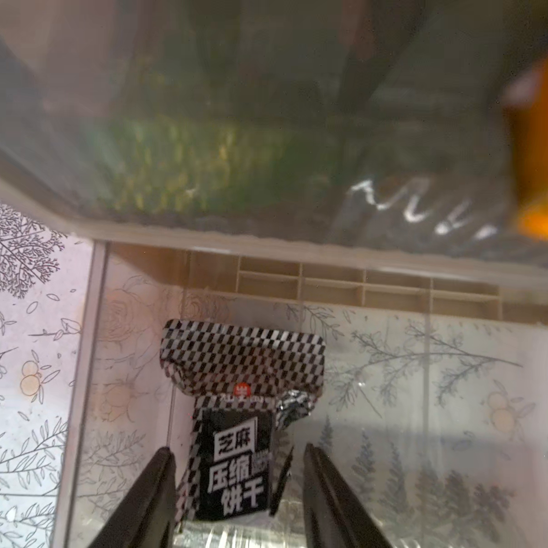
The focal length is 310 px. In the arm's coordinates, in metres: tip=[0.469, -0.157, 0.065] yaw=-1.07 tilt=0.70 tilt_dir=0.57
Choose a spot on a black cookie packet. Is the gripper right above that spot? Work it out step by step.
Black cookie packet: at (232, 470)
Spot straight below the gripper: (245, 446)
Offset right in the image ~ -0.005 m
Offset up in the image ~ -0.007 m
Image right, in the arm's axes = (cos(yaw), sin(yaw)) = (cos(-1.07), sin(-1.07)) = (0.480, -0.877)
Image up, in the arm's axes = (-sin(yaw), cos(yaw)) = (0.877, 0.480)
Move = offset right * image right + offset up * image up = -0.005 * (0.480, -0.877) + (-0.007) * (0.877, 0.480) = (-0.009, 0.001) m
New position = tip + move = (0.469, -0.157) + (-0.009, 0.001) = (0.460, -0.156) m
Distance to move = sqrt((-0.009)**2 + 0.001**2) = 0.009 m
Lined up (within 0.02 m)? 0.009 < 0.02, so yes
